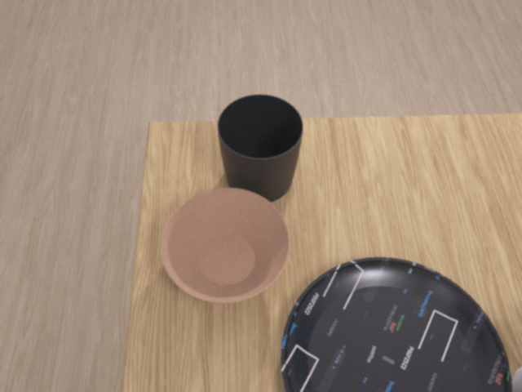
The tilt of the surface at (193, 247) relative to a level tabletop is 47 deg.
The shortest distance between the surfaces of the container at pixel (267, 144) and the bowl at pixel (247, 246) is 0.9 cm.
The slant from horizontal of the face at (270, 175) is 87 deg.
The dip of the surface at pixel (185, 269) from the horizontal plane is 49 deg.
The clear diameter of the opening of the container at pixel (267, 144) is 10.4 cm.
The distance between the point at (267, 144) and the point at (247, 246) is 16.1 cm.
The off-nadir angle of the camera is 34 deg.
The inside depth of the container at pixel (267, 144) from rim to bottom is 10.4 cm.
